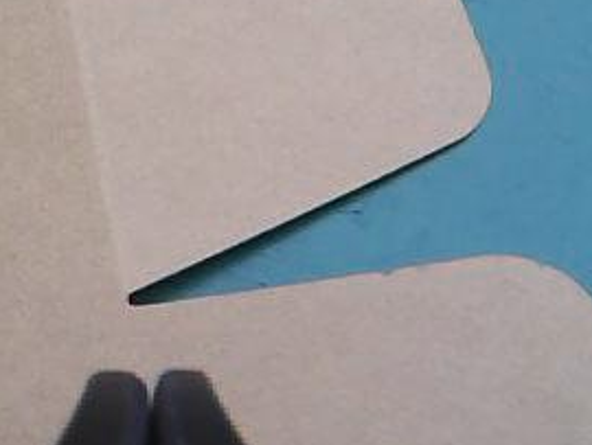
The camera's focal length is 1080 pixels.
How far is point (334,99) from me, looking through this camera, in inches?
10.2in.
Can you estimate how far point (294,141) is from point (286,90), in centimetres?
1.4cm.
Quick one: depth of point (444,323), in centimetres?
23.9cm.
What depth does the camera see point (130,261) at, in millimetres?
234mm.
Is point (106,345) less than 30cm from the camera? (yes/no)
Yes.
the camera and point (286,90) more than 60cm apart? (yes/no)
No.
